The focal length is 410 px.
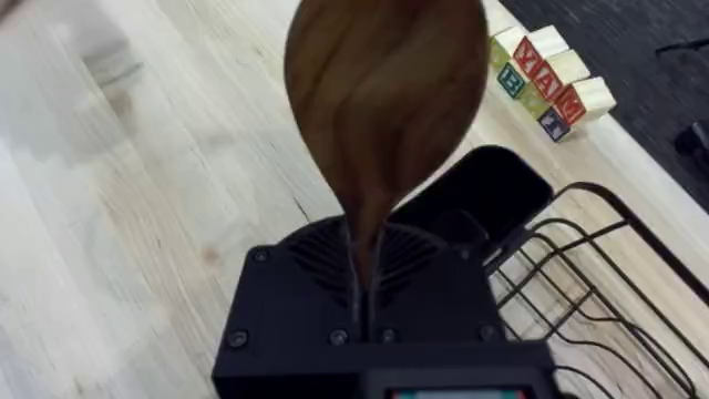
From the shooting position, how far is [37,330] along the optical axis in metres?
0.310

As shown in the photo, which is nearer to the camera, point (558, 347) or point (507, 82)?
point (558, 347)

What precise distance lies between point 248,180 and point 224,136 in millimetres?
49

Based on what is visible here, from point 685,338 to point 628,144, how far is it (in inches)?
7.24

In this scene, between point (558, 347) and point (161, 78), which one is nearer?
point (558, 347)

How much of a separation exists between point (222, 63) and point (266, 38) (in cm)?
5.3

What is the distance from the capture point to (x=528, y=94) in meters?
0.395

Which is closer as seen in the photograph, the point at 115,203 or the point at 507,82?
the point at 115,203

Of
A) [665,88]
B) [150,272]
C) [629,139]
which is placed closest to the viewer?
[150,272]

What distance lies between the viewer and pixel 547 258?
0.356 meters

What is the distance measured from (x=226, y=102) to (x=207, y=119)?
2.4 cm

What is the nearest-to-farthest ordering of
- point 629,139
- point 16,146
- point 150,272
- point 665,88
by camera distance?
point 150,272 < point 16,146 < point 629,139 < point 665,88

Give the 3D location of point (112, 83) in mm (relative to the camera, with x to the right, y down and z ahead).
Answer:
(-234, -104, 383)

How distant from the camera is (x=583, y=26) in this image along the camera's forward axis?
1634 mm

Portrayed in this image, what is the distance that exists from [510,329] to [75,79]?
0.452 m

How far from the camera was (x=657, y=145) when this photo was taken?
4.847 feet

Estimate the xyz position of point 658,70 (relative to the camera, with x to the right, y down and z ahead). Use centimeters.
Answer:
(117.5, -48.4, 158.8)

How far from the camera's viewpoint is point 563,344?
13.26 inches

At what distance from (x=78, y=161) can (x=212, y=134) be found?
0.381 ft

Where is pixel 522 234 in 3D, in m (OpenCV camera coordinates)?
(0.094, 0.024, 0.234)

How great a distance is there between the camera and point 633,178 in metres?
0.394

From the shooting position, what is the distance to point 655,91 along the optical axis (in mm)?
1554

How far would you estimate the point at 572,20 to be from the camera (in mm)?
1642
